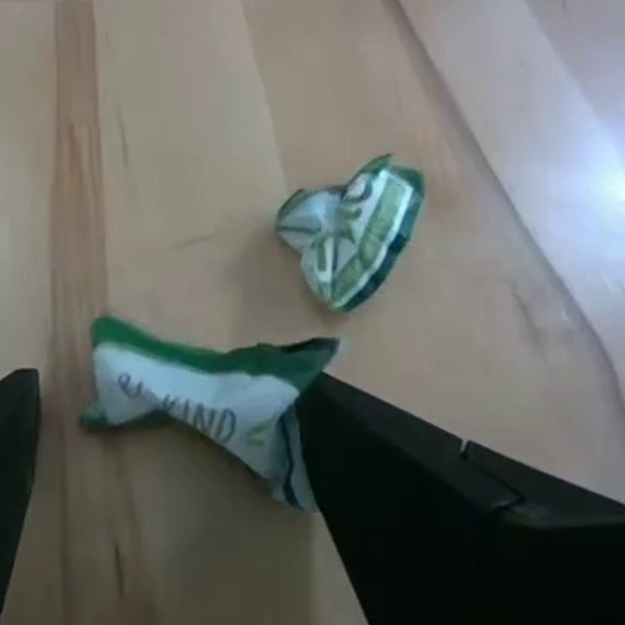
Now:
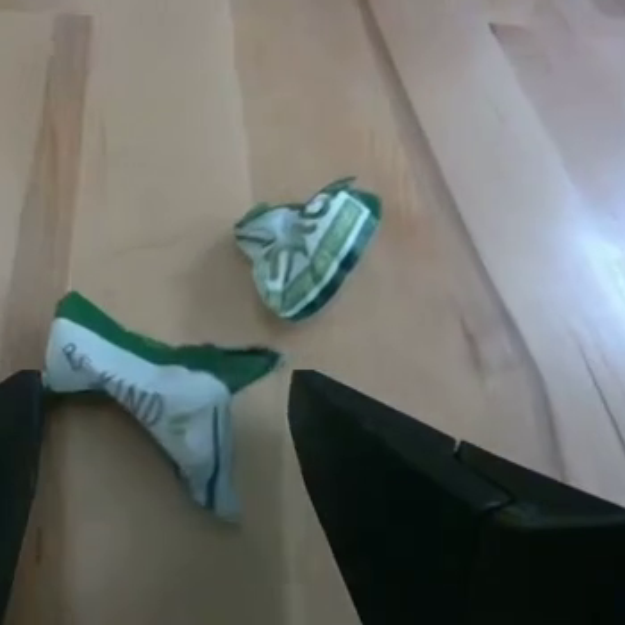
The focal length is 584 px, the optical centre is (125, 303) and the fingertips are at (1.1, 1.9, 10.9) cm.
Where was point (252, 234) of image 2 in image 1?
[296, 224]
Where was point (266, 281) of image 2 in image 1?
[316, 272]
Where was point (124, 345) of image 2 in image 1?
[175, 360]
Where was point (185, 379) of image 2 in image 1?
[251, 386]
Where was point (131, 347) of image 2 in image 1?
[183, 360]
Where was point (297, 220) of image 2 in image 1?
[339, 205]
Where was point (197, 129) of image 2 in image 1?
[220, 115]
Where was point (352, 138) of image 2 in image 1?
[379, 112]
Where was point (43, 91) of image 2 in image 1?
[54, 88]
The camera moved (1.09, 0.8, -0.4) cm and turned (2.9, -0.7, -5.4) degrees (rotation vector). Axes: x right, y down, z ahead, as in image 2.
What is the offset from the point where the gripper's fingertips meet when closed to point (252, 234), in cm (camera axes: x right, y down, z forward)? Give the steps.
Match in image 1: (296, 224)
Lens distortion: small
Corrected for the turn = (296, 224) rotated by (-2.9, 0.7, 5.4) degrees = (308, 270)
Parallax in x = 308 - 252 = 56 px
Pixels from centre = 308 - 125 = 183 px
Depth = (focal length * move right - pixels from centre * move ahead) / parallax = (584 * 1.09 - 183 * (-0.4)) / 56 = (636.56 - (-73.2)) / 56 = 709.76 / 56 = 12.7 cm
Right of the camera = (x - centre x) * depth / focal length = (252 - 125) * 12.7 / 584 = 2.8 cm
Down from the camera = (y - centre y) * depth / focal length = (234 - 303) * 12.7 / 584 = -1.5 cm
From the fingertips = (right, down, depth) - fingertips = (2.8, -1.5, 12.7) - (1.1, 1.9, 10.9) = (1.7, -3.4, 1.8) cm
Between the fingers? no
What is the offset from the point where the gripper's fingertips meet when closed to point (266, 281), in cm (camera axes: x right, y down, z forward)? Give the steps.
Match in image 1: (316, 272)
Lens distortion: small
Corrected for the turn = (316, 272) rotated by (-2.9, 0.7, 5.4) degrees = (324, 320)
Parallax in x = 324 - 266 = 58 px
Pixels from centre = 324 - 125 = 199 px
Depth = (focal length * move right - pixels from centre * move ahead) / parallax = (584 * 1.09 - 199 * (-0.4)) / 58 = (636.56 - (-79.6)) / 58 = 716.16 / 58 = 12.3 cm
Right of the camera = (x - centre x) * depth / focal length = (266 - 125) * 12.3 / 584 = 3.0 cm
Down from the camera = (y - centre y) * depth / focal length = (281 - 303) * 12.3 / 584 = -0.5 cm
From the fingertips = (right, down, depth) - fingertips = (3.0, -0.5, 12.3) - (1.1, 1.9, 10.9) = (1.9, -2.4, 1.4) cm
Between the fingers? no
